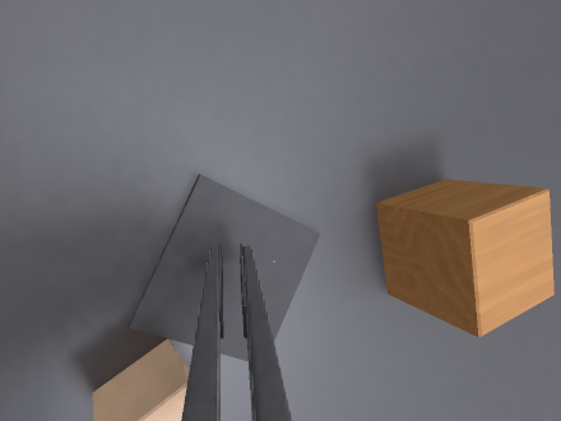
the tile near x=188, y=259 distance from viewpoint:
0.16 meters
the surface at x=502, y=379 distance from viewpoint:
0.29 meters
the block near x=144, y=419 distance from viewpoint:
0.13 meters
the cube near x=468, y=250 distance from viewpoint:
0.17 meters
